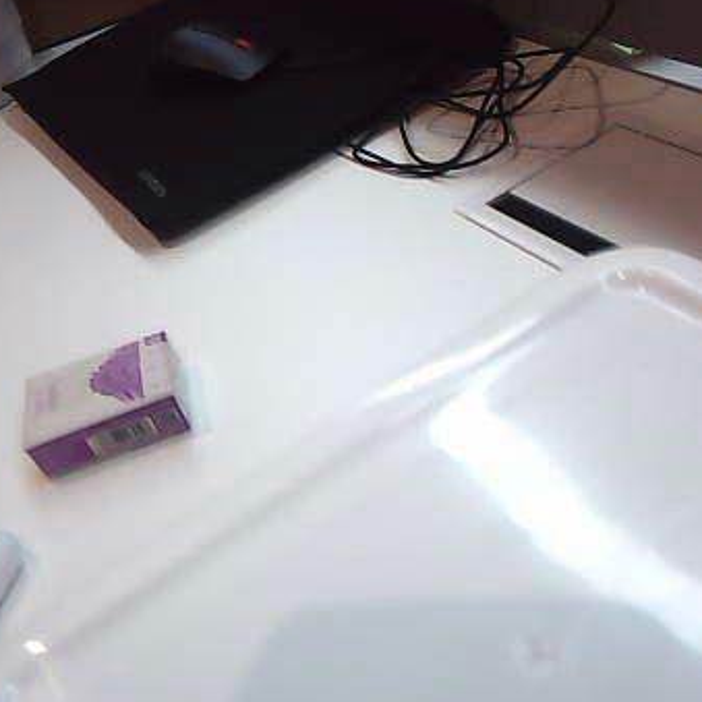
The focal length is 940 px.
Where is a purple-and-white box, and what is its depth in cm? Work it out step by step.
Location: (100, 406)
Edges: (24, 433), (174, 380)
Apparent span = sqrt((174 - 24)**2 + (433 - 380)**2) = 159 px
Real span ~ 7.5 cm
Depth = focal length * real span / apparent span = 940 * 7.5 / 159 = 44.3 cm
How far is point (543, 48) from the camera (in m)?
0.620
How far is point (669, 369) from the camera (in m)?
0.175
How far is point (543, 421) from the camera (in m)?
0.175
